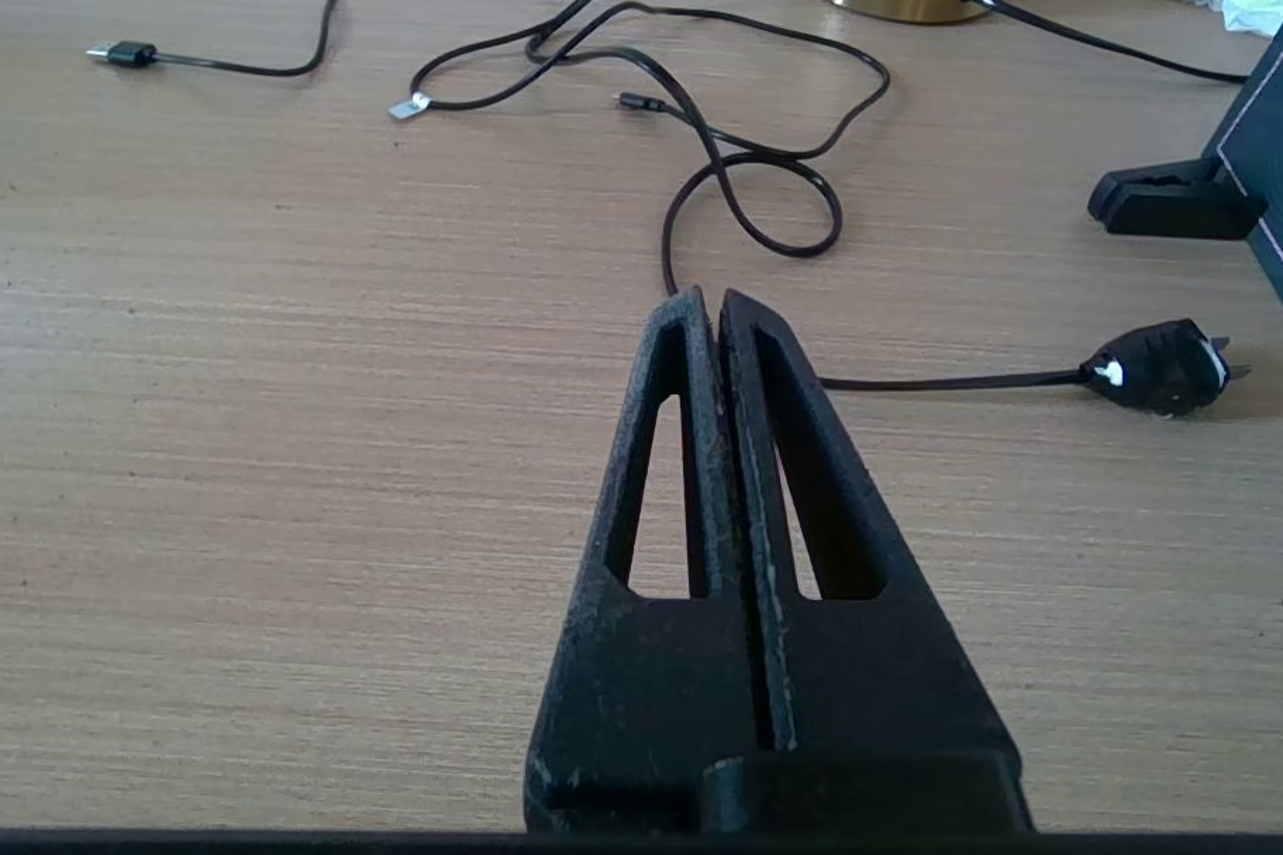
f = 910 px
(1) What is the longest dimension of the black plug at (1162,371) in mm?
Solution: 48 mm
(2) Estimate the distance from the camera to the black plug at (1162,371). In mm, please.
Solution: 323 mm
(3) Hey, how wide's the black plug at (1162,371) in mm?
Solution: 33 mm
